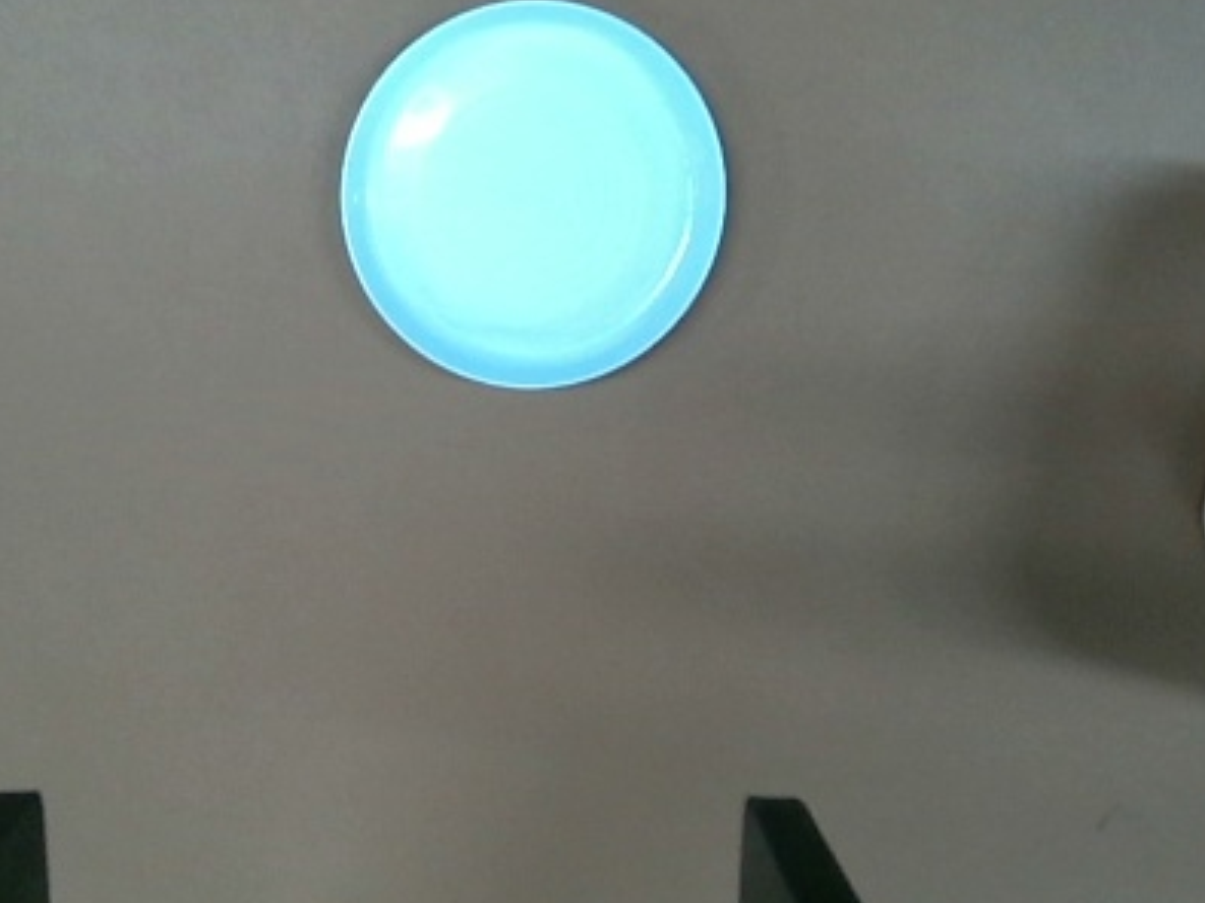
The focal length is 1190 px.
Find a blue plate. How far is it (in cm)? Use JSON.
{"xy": [535, 187], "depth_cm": 58.2}
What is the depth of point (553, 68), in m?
0.57
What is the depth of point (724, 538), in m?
0.61
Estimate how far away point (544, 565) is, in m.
0.62
